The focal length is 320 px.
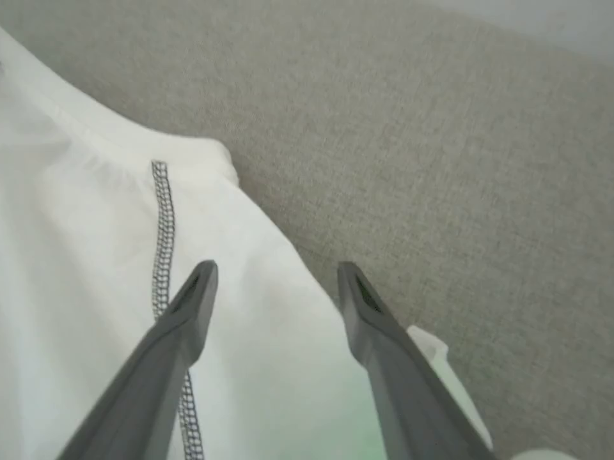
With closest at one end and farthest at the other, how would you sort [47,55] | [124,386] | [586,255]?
1. [124,386]
2. [586,255]
3. [47,55]

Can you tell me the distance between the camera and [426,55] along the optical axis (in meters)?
0.187

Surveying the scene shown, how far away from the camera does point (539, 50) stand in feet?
0.653

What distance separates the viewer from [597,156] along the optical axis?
17.0cm

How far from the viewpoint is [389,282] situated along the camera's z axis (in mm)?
141

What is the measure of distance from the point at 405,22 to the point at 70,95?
20.2 cm

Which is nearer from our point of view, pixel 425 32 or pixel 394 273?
pixel 394 273

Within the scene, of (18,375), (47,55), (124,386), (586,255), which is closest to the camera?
(124,386)

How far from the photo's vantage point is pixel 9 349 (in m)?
0.121

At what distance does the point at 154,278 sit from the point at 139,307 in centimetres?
1.4

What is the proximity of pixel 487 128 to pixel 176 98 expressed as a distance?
0.174 meters

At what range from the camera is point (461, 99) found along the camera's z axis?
0.579ft

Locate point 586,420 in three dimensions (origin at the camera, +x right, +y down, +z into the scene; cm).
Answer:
(11.0, 7.5, 12.7)

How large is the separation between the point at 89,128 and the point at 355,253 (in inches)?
6.02

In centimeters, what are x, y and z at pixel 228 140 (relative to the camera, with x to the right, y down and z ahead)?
(-4.4, -5.0, 17.2)

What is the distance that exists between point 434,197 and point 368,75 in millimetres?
81

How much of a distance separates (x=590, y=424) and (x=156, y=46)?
0.293 m

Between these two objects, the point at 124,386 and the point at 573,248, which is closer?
the point at 124,386

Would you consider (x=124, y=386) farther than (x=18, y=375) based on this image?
No

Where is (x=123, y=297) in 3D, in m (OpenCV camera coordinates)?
(-0.081, 0.030, 0.132)

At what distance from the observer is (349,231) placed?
15.3 centimetres

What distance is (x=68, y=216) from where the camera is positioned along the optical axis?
14.4 cm

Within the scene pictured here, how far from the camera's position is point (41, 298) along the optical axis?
0.127m
